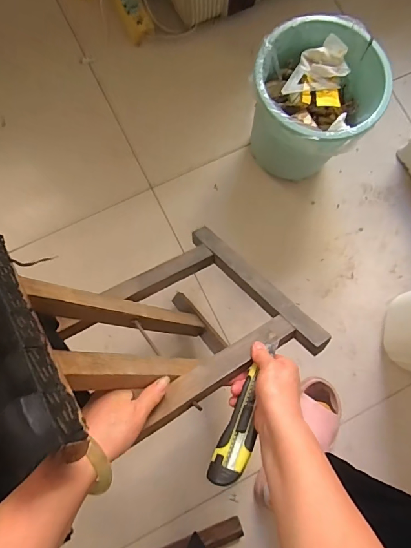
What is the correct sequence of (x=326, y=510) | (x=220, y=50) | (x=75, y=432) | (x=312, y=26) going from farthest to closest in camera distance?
(x=220, y=50) > (x=312, y=26) > (x=326, y=510) > (x=75, y=432)

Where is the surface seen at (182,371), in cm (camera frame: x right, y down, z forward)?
(-2.9, 12.1, 46.1)

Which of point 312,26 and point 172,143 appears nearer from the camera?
point 312,26

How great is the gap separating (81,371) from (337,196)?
66.5 cm

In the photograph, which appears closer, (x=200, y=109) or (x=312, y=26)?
(x=312, y=26)

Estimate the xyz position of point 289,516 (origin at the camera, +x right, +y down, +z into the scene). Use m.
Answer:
(0.075, 0.217, 0.330)

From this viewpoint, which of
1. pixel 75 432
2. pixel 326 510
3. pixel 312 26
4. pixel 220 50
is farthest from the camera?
pixel 220 50

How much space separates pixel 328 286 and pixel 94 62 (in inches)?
28.20

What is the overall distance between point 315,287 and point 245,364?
35.8 centimetres

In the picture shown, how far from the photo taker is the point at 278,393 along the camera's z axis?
39.9 cm

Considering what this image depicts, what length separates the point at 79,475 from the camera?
31.9 cm

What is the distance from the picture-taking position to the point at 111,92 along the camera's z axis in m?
0.82

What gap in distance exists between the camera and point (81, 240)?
2.552 ft

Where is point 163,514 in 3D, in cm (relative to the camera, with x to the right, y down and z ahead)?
(-7.9, 45.6, 69.9)

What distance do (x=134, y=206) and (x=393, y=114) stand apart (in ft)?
2.03

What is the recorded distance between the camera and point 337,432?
713 millimetres

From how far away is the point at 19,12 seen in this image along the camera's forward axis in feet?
2.71

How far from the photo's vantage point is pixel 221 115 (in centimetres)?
82.5

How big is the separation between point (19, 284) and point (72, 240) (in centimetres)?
38.0

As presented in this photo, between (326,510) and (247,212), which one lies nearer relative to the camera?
(326,510)

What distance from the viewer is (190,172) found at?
0.81m

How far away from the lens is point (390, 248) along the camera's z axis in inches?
31.15

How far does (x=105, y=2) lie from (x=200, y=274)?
66.0cm
